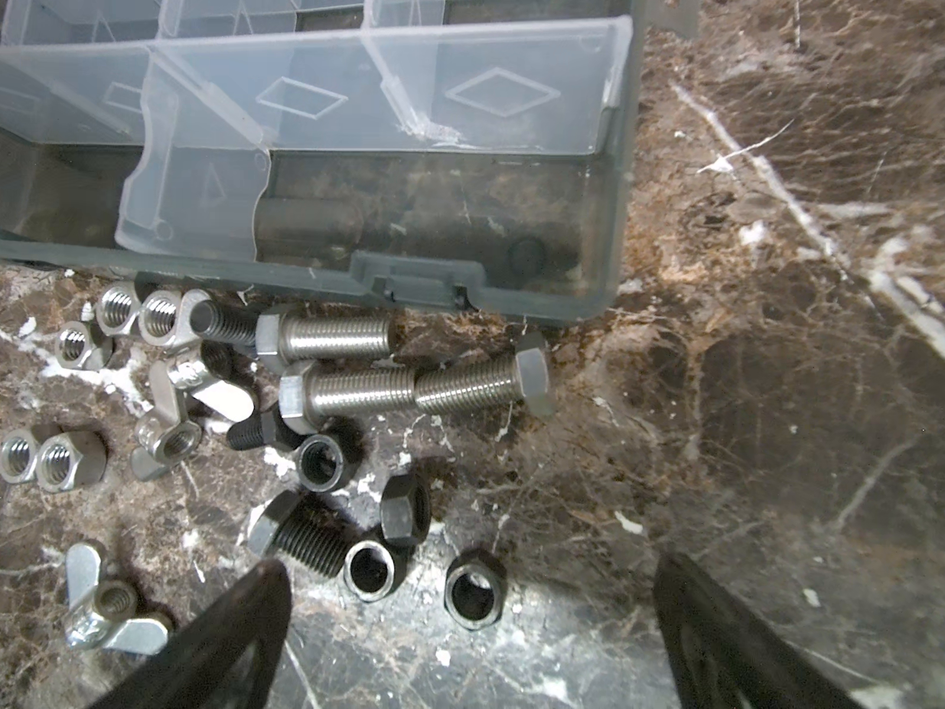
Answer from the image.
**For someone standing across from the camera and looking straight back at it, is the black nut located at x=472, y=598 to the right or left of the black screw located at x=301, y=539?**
left

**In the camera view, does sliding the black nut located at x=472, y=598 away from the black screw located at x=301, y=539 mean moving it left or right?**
right

